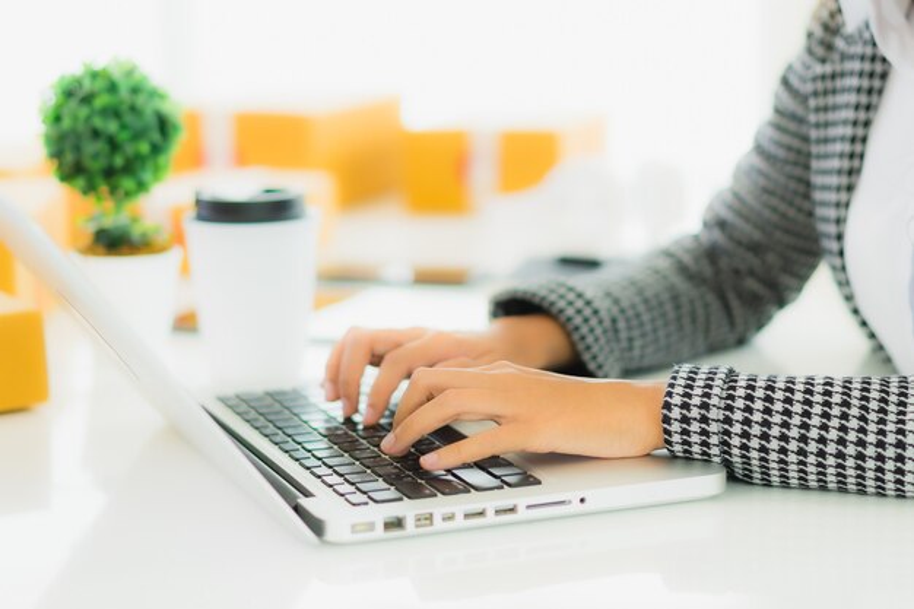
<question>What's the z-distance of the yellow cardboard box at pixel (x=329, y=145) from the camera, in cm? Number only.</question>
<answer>235.4</answer>
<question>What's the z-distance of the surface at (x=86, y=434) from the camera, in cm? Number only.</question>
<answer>147.4</answer>
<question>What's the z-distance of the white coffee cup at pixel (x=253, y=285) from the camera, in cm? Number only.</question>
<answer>155.3</answer>
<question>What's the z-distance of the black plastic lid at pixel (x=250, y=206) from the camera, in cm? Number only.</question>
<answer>154.2</answer>
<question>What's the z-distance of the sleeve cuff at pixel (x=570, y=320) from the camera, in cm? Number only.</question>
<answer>159.5</answer>
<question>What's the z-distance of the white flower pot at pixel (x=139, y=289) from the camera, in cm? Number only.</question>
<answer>164.2</answer>
